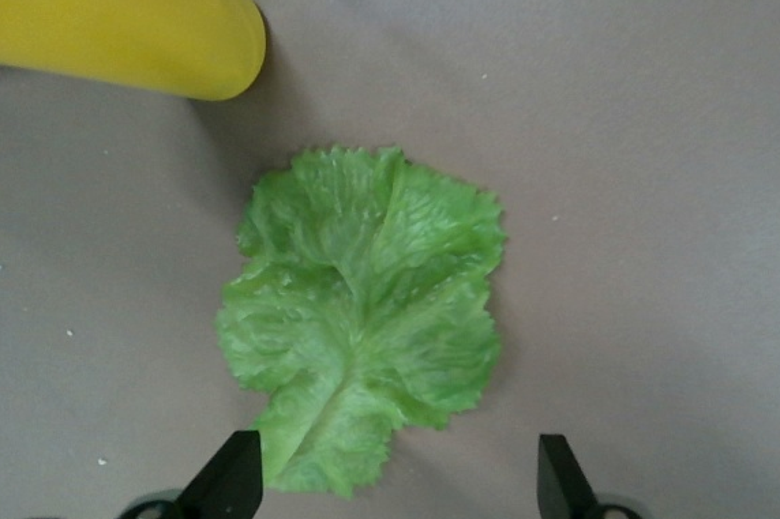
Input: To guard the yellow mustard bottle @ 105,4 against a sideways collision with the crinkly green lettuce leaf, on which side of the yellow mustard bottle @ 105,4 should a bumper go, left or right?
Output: Right.
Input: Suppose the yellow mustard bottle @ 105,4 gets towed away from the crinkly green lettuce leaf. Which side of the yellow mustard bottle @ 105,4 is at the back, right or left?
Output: Right.
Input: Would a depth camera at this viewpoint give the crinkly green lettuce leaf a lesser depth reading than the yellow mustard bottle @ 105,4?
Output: No.
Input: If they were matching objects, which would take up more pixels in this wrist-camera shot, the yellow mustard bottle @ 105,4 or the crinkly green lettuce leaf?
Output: The yellow mustard bottle.
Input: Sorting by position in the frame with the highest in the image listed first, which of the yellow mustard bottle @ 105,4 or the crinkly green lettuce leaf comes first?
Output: The yellow mustard bottle.
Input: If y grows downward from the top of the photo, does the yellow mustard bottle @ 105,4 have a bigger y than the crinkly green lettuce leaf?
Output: No.
